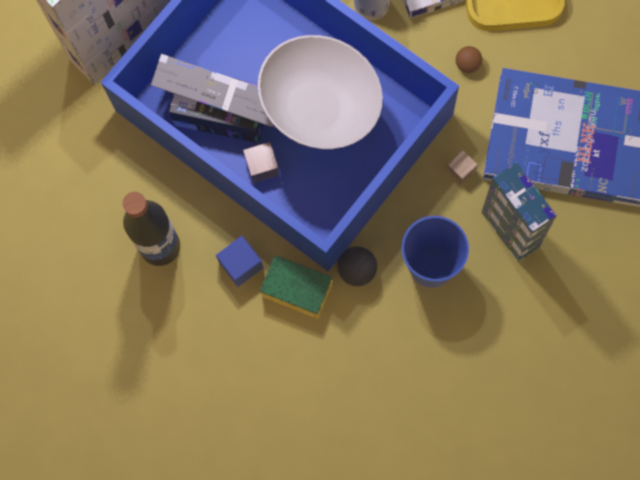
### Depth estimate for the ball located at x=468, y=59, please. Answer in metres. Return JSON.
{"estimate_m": 1.98}

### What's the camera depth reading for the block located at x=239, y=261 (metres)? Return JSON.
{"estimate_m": 1.91}

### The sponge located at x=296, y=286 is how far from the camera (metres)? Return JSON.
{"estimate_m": 1.91}

